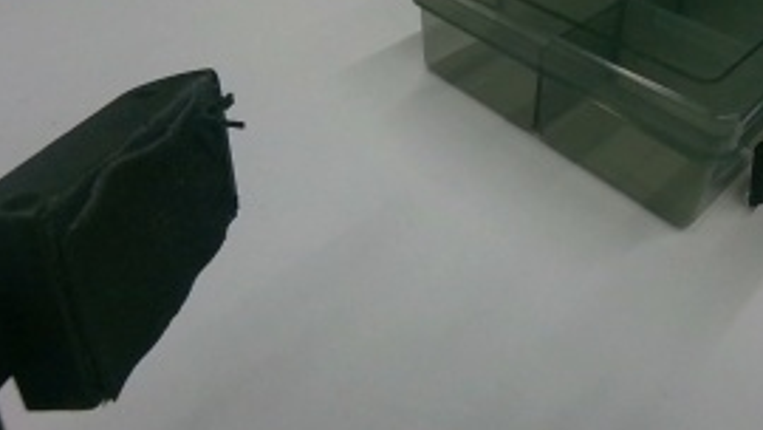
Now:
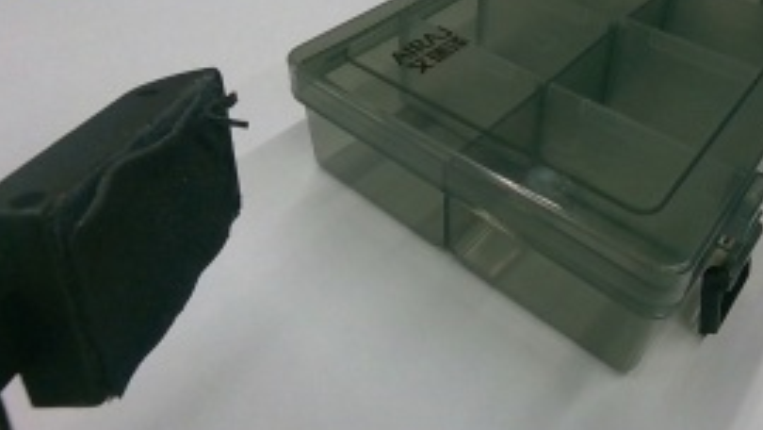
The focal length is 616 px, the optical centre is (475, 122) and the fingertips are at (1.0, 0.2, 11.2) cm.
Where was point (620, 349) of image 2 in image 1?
[680, 204]
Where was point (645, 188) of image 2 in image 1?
[708, 66]
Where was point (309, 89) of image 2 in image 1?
out of view
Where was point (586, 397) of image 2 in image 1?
[647, 245]
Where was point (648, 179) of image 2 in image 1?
[710, 61]
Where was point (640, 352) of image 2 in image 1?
[697, 212]
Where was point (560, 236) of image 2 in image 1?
[633, 97]
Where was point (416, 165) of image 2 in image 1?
[517, 51]
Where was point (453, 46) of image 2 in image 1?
out of view
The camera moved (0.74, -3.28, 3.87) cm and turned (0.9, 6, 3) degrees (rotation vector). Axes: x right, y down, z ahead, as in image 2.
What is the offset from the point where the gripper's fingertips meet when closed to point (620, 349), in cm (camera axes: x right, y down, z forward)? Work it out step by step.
Match in image 1: (680, 204)
Lens distortion: small
Without the rotation = (680, 204) rotated by (-0.9, -6, -3) degrees = (615, 202)
Disparity in y = 202 - 349 = -147 px
Pixels from centre = 202 - 122 = 80 px
Depth = (focal length * move down - pixels from centre * move ahead) / disparity = (616 * (-3.28) - 80 * 3.87) / (-147) = (-2020.48 - 309.6) / (-147) = -2330.08 / (-147) = 15.9 cm
Right of the camera = (x - centre x) * depth / focal length = (620 - 475) * 15.9 / 616 = 3.7 cm
Down from the camera = (y - centre y) * depth / focal length = (349 - 122) * 15.9 / 616 = 5.9 cm
Offset = (right, down, depth) - fingertips = (3.7, 5.9, 15.9) - (1.0, 0.2, 11.2) = (2.7, 5.7, 4.7) cm
Between the fingers? no
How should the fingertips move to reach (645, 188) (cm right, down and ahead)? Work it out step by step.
Match in image 1: (708, 66)
Lens distortion: small
Without the rotation = (708, 66) rotated by (-0.9, -6, -3) degrees = (634, 67)
Disparity in y = 67 - 188 = -121 px
Pixels from centre = 67 - 122 = -55 px
Depth = (focal length * move down - pixels from centre * move ahead) / disparity = (616 * (-3.28) - (-55) * 3.87) / (-121) = (-2020.48 - (-212.85)) / (-121) = -1807.63 / (-121) = 14.9 cm
Right of the camera = (x - centre x) * depth / focal length = (645 - 475) * 14.9 / 616 = 4.1 cm
Down from the camera = (y - centre y) * depth / focal length = (188 - 122) * 14.9 / 616 = 1.6 cm
Offset = (right, down, depth) - fingertips = (4.1, 1.6, 14.9) - (1.0, 0.2, 11.2) = (3.1, 1.4, 3.7) cm
Between the fingers? no
